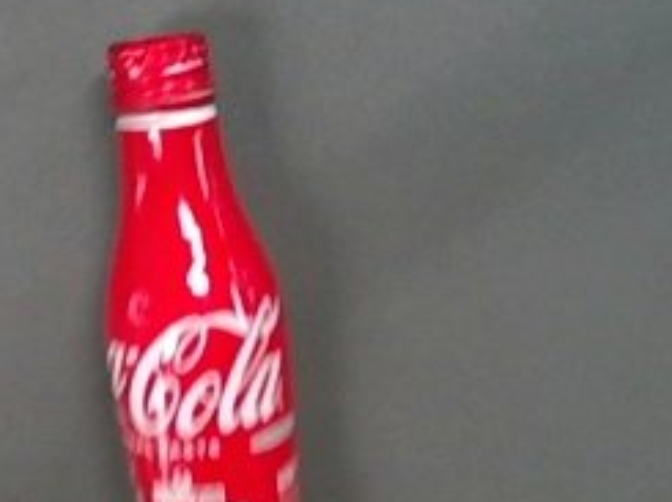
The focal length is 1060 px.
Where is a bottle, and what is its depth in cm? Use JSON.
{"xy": [196, 305], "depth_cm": 27.2}
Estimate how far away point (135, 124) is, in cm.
27.0
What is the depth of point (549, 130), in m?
0.316
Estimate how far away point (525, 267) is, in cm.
33.0
